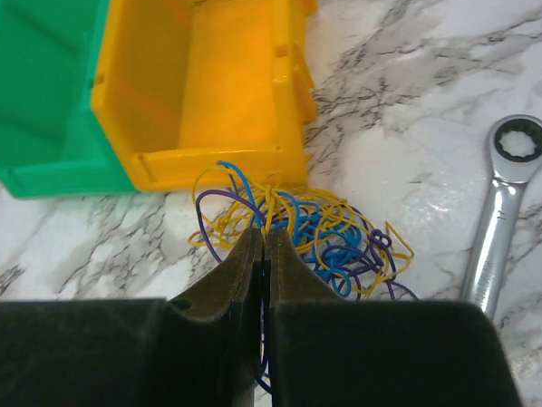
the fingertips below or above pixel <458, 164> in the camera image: Below
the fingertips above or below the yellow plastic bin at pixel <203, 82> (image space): Below
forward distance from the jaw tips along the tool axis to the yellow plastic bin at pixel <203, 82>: 16.8 cm
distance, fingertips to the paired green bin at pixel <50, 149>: 25.0 cm
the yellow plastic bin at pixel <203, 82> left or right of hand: Left
